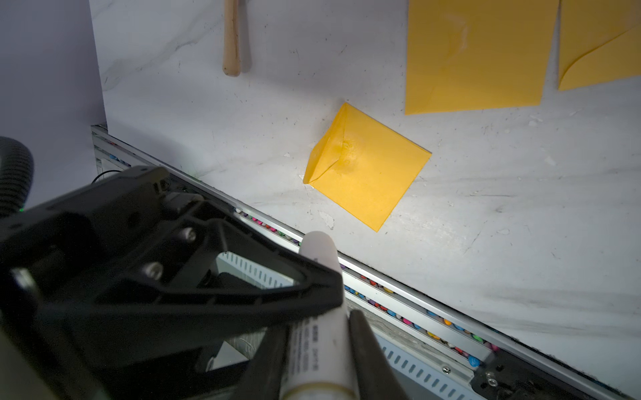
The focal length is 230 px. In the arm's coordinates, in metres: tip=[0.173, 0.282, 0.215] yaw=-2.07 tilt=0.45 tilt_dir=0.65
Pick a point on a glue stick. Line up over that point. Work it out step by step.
Glue stick: at (319, 374)
Where the gripper would land: (385, 194)
Gap right in the picture ~ 0.012 m, ignoring height (the point only appears left of the landing spot because of the viewpoint)
Gap up in the picture ~ 0.013 m, ignoring height (the point only appears below the landing spot because of the viewpoint)
Picture right, in the arm's axes = (cos(yaw), sin(yaw)) = (cos(-2.07), sin(-2.07)) = (-0.479, -0.878)
Picture up, in the arm's axes = (-sin(yaw), cos(yaw)) = (0.878, -0.479)
Move = gap right * picture right + gap up * picture up = 0.012 * (-0.479, -0.878) + 0.013 * (0.878, -0.479) = (0.006, -0.017) m
Goal = tip + move = (0.173, 0.282) + (0.006, -0.017) = (0.179, 0.265) m
Length of the move = sqrt(0.006**2 + (-0.017)**2) = 0.018 m
Lined up before the move (within 0.02 m)? 0.018 < 0.02, so yes
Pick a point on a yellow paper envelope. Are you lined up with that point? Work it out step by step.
Yellow paper envelope: at (477, 45)
Where the gripper would land: (385, 194)
Gap right in the picture ~ 0.068 m
Gap up in the picture ~ 0.141 m
Picture right, in the arm's axes = (cos(yaw), sin(yaw)) = (cos(-2.07), sin(-2.07)) = (-0.479, -0.878)
Picture up, in the arm's axes = (-sin(yaw), cos(yaw)) = (0.878, -0.479)
Move = gap right * picture right + gap up * picture up = 0.068 * (-0.479, -0.878) + 0.141 * (0.878, -0.479) = (0.091, -0.127) m
Goal = tip + move = (0.173, 0.282) + (0.091, -0.127) = (0.264, 0.155) m
Length of the move = sqrt(0.091**2 + (-0.127)**2) = 0.156 m
Lined up (within 0.02 m)? 0.156 >= 0.02, so no
